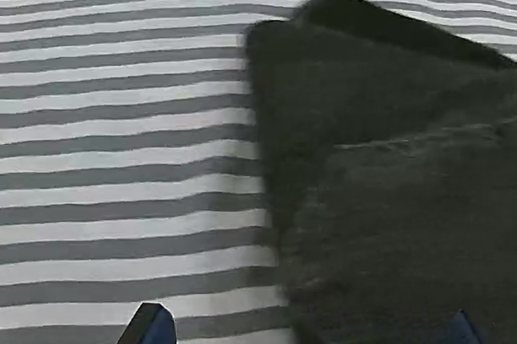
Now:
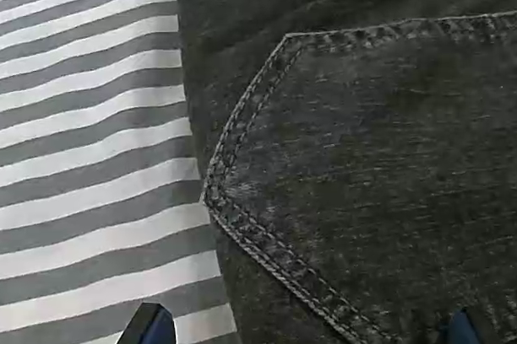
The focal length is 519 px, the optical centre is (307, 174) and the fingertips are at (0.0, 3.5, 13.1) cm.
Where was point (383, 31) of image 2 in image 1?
[423, 142]
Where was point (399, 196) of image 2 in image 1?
[425, 285]
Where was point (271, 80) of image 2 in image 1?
[328, 186]
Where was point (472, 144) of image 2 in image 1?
[488, 243]
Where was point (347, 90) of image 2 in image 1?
[390, 196]
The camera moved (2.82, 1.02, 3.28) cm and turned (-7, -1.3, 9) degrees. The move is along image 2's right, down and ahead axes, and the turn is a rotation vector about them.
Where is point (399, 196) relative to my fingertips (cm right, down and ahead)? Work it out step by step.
Same point in image 1: (425, 285)
Lens distortion: too large to triangulate
Estimated depth ≈ 13.5 cm
Right of the camera = (x − centre x) × depth ÷ focal length = (399 − 307) × 13.5 ÷ 519 = 2.4 cm
Down from the camera = (y − centre y) × depth ÷ focal length = (196 − 174) × 13.5 ÷ 519 = 0.6 cm
From the fingertips = (right, down, depth) − fingertips = (2.4, 0.6, 13.5) − (0.0, 3.5, 13.1) = (2.4, -2.9, 0.4) cm
Between the fingers? no
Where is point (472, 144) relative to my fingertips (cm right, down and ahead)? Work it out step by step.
Same point in image 1: (488, 243)
Lens distortion: too large to triangulate
Estimated depth ≈ 14.5 cm
Right of the camera ≈ 4.8 cm
Down from the camera ≈ -0.9 cm
From the fingertips = (right, down, depth) − fingertips = (4.8, -0.9, 14.5) − (0.0, 3.5, 13.1) = (4.8, -4.4, 1.4) cm
Between the fingers? no
